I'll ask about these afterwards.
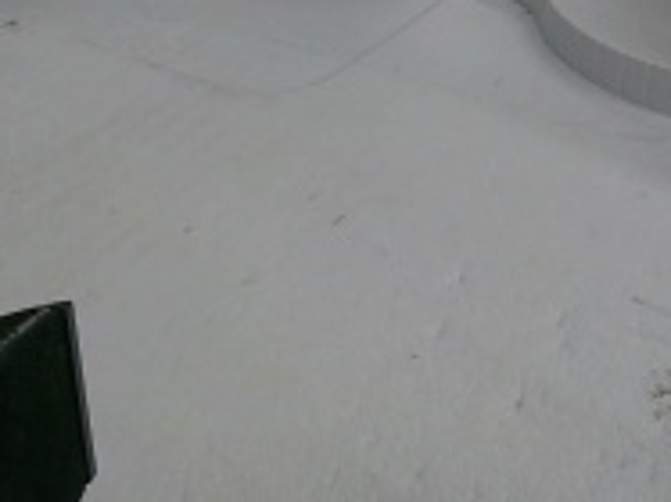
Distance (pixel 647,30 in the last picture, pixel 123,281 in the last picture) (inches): 7.3
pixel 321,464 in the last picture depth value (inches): 6.4
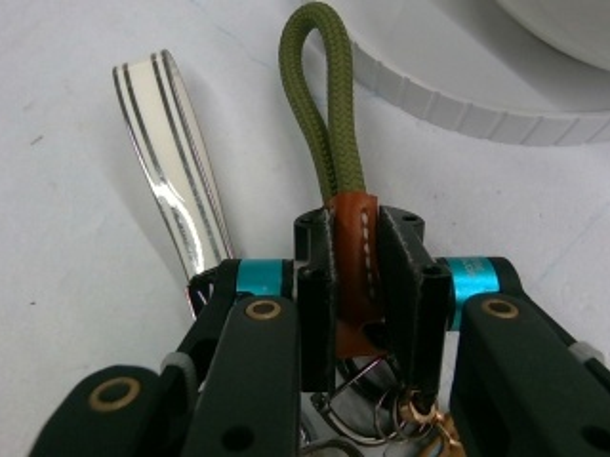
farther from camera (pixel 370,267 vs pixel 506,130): pixel 506,130
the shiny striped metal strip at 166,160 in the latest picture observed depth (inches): 4.7
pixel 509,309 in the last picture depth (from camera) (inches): 2.8
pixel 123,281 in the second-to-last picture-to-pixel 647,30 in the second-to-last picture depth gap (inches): 1.7
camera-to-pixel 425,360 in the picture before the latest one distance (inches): 7.1
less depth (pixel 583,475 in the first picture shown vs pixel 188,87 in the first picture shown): pixel 583,475 in the first picture shown
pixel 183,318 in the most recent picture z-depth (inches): 4.8
